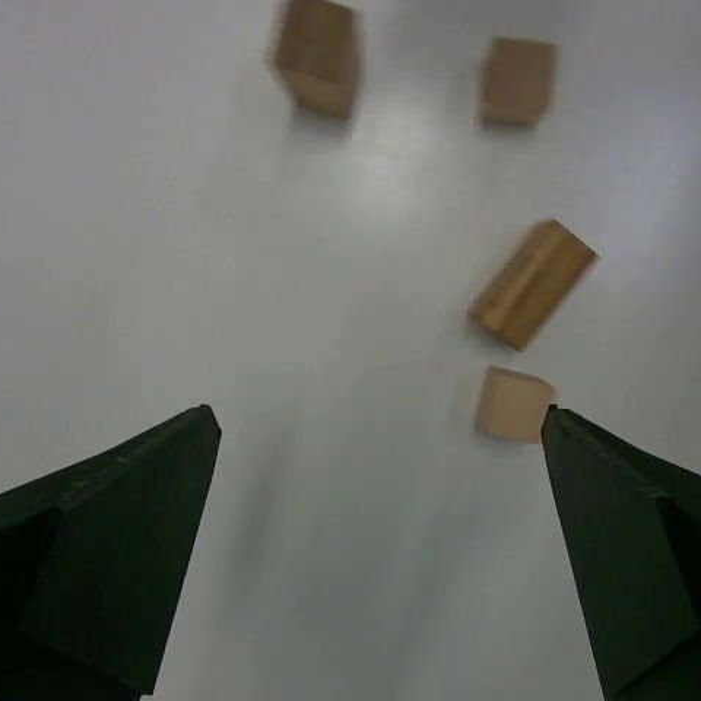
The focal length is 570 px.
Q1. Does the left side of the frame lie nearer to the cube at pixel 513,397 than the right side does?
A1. No

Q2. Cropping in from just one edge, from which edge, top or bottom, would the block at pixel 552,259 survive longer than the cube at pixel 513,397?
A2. Bottom

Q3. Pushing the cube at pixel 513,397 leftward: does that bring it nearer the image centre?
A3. Yes

